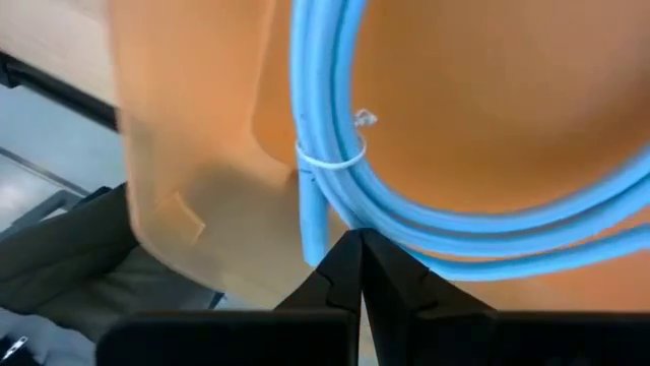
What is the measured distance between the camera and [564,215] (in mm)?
111

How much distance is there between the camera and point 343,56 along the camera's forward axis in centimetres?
9.0

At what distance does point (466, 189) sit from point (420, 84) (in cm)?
5.4

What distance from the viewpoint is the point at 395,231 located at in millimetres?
109

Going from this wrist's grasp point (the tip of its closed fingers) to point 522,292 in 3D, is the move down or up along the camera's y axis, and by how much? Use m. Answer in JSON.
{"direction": "down", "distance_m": 0.037}

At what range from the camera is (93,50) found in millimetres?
154

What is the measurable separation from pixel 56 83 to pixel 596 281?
296mm

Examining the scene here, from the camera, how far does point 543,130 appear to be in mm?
119

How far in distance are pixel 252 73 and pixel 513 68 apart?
98mm

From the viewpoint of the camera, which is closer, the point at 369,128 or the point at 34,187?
the point at 369,128

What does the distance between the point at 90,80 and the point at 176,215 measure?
101 millimetres

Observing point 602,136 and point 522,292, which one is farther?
point 522,292

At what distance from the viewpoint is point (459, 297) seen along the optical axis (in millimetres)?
62

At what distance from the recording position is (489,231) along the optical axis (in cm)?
11.3

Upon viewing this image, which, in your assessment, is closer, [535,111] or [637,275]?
[535,111]

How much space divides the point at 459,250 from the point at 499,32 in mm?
72

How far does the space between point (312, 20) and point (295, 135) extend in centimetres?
7.0

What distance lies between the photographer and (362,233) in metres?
0.099

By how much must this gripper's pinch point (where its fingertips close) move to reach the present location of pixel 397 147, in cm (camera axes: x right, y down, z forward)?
(2.1, -3.5, 3.3)

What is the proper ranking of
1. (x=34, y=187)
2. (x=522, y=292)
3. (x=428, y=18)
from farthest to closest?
(x=34, y=187) → (x=522, y=292) → (x=428, y=18)

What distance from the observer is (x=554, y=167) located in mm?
128

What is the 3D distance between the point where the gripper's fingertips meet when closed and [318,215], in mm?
16

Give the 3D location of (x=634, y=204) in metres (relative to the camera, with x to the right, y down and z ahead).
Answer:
(0.100, 0.006, 0.105)

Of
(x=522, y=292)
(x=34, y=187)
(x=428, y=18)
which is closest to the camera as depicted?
(x=428, y=18)

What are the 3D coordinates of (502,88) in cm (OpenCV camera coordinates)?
(6.2, -3.4, 11.4)

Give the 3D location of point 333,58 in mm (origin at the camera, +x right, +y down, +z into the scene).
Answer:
(2, -35, 90)

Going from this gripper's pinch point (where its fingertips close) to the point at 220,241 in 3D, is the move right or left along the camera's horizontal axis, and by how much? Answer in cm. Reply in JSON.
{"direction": "left", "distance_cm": 5.3}
